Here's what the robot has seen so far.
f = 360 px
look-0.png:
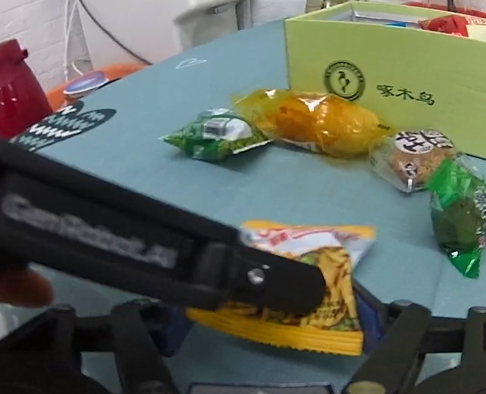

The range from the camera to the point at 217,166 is 268 mm.
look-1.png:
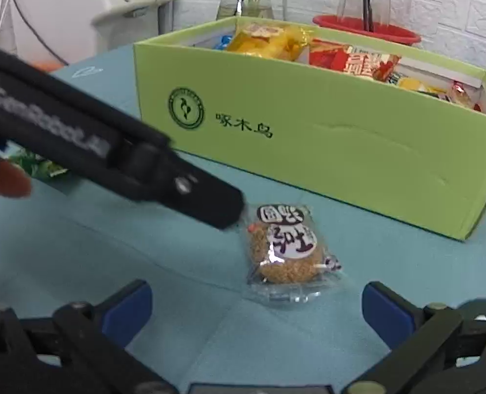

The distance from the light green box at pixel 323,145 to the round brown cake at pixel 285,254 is 89 mm.
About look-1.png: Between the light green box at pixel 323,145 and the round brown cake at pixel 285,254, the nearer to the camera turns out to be the round brown cake.
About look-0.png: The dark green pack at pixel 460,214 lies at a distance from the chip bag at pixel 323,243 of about 68 mm.
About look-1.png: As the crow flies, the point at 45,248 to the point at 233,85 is 165 mm.
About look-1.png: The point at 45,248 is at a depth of 206 mm.
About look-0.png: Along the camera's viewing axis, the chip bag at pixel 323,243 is 147 mm out.
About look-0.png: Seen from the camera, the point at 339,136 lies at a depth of 238 mm.
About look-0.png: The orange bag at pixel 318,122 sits 241 mm from the camera.
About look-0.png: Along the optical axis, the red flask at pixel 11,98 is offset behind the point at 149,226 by 433 mm.
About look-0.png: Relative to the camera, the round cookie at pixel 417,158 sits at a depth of 202 mm.
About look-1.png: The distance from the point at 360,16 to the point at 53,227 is 577 mm.
